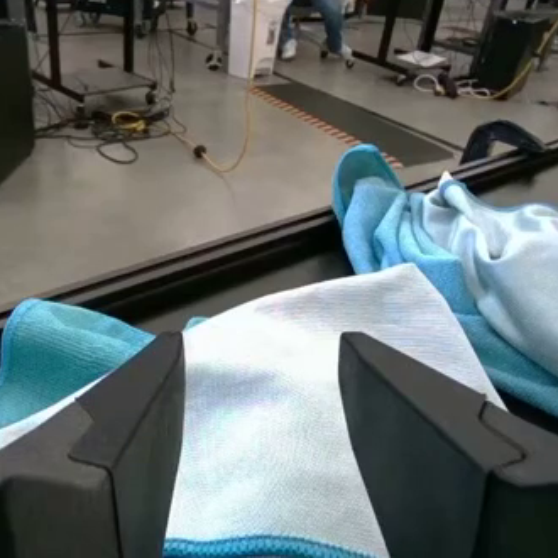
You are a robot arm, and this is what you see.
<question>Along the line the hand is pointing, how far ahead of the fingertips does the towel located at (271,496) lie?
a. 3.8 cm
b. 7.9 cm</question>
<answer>a</answer>
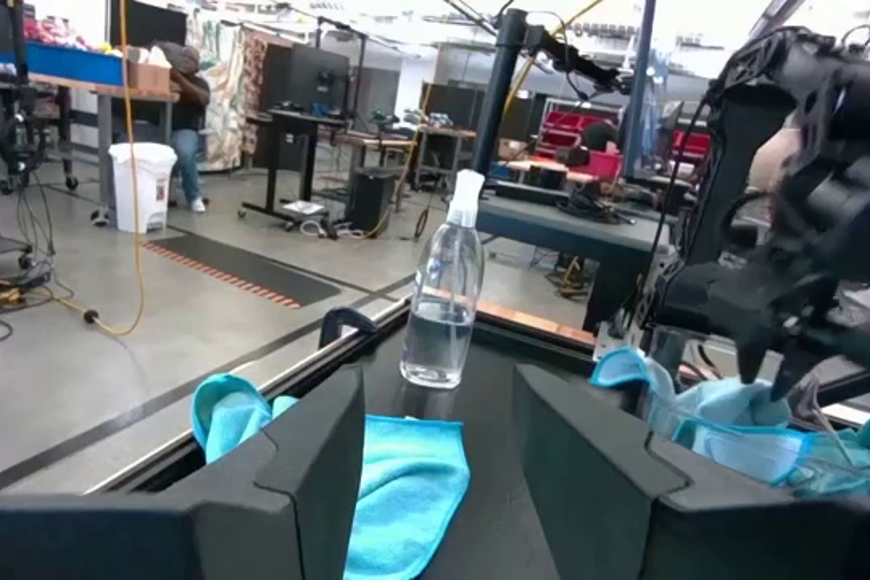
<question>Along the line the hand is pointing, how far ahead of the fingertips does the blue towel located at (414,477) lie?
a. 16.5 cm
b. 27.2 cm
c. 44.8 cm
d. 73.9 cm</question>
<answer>b</answer>
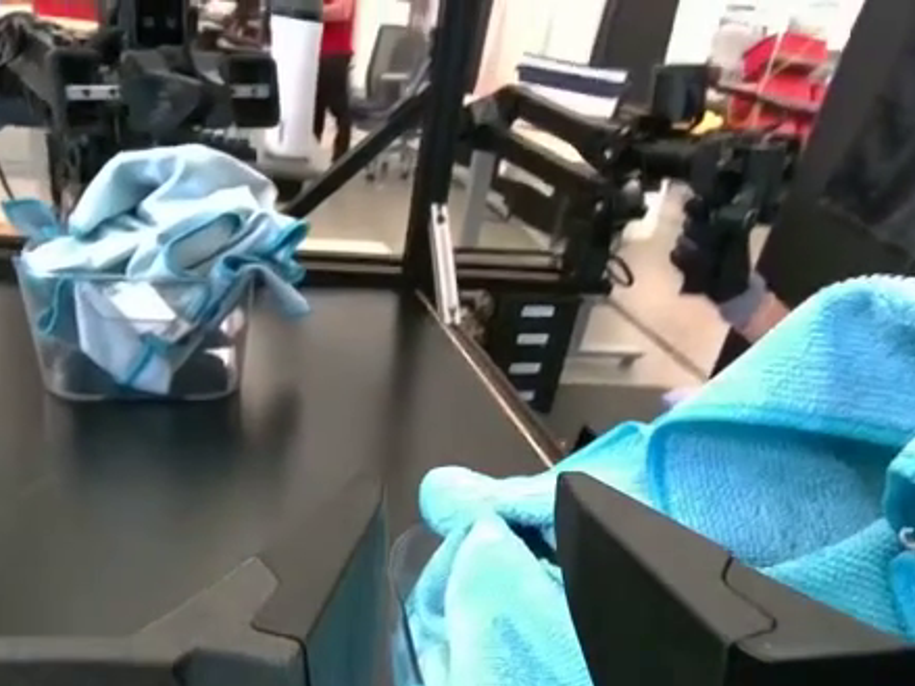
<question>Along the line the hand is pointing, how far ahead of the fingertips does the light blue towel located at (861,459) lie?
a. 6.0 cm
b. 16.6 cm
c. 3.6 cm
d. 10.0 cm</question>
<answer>a</answer>
